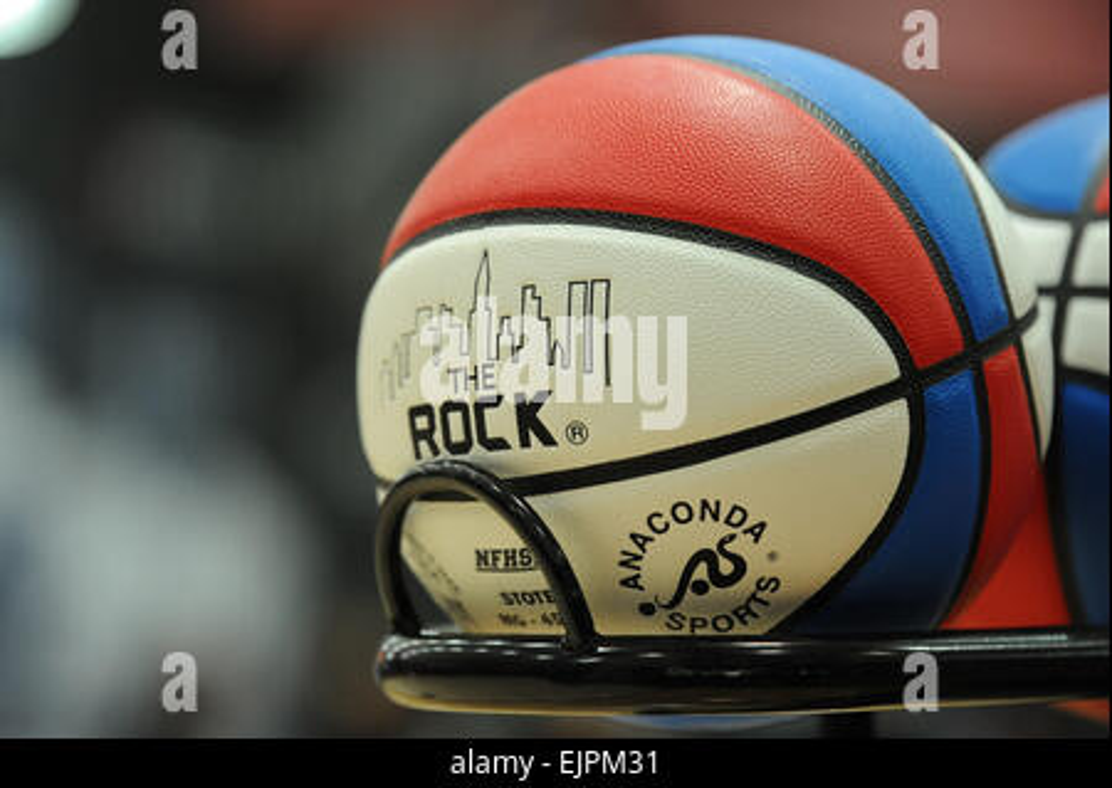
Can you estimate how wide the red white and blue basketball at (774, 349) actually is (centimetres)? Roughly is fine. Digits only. 24
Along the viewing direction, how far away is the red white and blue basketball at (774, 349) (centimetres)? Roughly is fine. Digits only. 68
